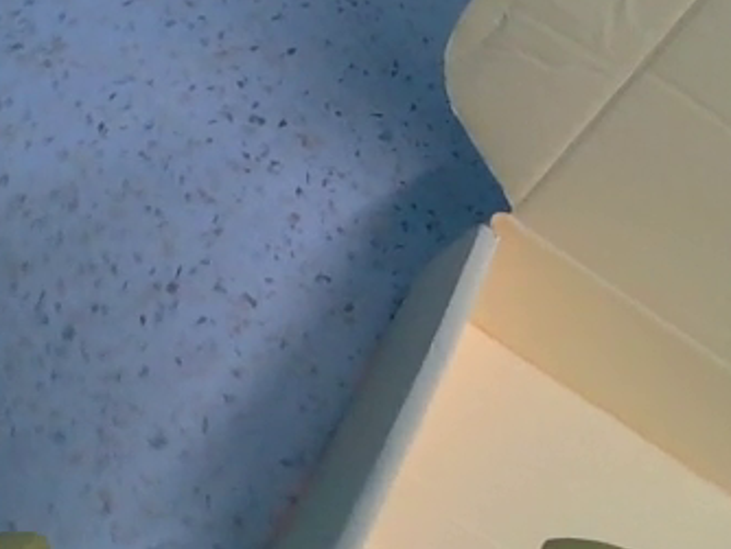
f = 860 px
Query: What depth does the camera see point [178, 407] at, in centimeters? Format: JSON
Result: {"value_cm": 20.9}
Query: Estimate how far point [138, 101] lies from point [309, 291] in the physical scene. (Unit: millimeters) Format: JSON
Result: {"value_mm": 73}
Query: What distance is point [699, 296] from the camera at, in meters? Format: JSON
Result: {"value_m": 0.213}
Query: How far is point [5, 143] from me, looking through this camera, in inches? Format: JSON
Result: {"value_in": 8.6}
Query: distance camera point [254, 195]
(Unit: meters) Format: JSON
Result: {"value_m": 0.239}
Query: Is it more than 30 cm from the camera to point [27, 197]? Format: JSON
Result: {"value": false}
